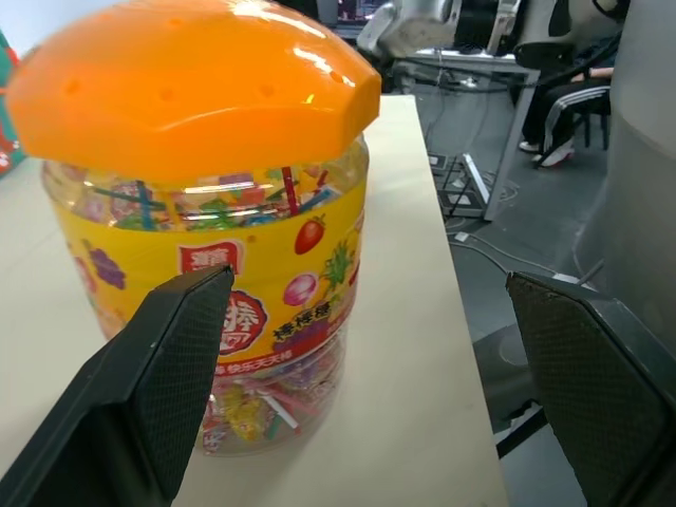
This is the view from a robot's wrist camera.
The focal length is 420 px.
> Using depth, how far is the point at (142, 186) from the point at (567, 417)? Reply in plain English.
My estimate is 115 millimetres.
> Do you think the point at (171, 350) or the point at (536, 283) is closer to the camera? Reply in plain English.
That's the point at (171, 350).
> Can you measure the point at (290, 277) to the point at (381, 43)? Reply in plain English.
About 340 millimetres apart.
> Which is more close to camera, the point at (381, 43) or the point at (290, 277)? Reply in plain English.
Going with the point at (290, 277).
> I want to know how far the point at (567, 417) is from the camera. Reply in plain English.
About 77 millimetres.
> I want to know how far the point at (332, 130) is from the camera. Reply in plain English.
Its depth is about 121 millimetres.
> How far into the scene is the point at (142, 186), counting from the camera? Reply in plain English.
Roughly 116 millimetres.
